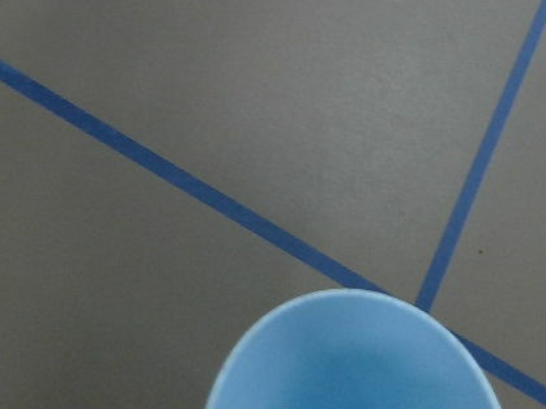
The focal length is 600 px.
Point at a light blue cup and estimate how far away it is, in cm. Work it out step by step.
Pixel: (345, 366)
Edges: (224, 367), (477, 367)
Size in the image = 477 - 224 = 253 px
True size ≈ 6.7 cm
Distance = focal length * true size / size in the image = 600 * 6.7 / 253 = 15.9 cm
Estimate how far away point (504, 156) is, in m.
0.39
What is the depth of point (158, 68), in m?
0.35
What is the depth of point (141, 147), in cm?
33.3
